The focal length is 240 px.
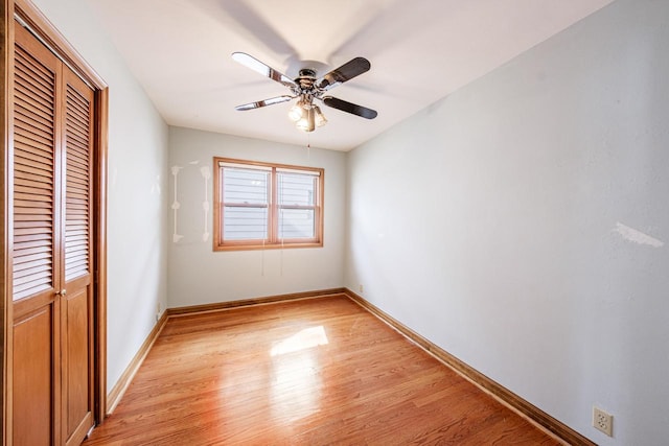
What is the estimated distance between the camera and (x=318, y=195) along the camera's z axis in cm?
402

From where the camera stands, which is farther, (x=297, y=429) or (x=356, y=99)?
(x=356, y=99)

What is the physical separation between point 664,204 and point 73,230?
3.01 m

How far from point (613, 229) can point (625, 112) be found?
0.62 metres

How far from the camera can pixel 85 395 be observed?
1410mm

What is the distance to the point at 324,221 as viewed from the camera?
4012 mm

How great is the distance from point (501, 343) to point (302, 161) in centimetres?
332

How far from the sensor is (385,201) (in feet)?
10.3

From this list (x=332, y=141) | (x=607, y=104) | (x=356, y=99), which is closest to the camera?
(x=607, y=104)

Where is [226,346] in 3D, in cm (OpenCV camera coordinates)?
(-113, 129, 246)

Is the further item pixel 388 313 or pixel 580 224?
pixel 388 313

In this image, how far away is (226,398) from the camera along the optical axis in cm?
176

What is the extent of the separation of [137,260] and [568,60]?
3.51m

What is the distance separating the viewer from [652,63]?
1151 mm

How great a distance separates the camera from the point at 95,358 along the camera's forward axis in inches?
58.7

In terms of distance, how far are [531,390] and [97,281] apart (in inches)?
117

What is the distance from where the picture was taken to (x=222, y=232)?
11.3 feet

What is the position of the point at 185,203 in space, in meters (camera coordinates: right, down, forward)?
(-2.02, -0.27, 3.19)

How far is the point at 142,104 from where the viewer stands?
217 cm

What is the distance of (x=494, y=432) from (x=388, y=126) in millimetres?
3017

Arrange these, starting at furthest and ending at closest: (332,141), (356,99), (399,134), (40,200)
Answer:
(332,141) > (399,134) > (356,99) > (40,200)

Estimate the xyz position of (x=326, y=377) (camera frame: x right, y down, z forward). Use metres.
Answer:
(-0.07, 1.32, 2.01)

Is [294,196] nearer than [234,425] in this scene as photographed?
No
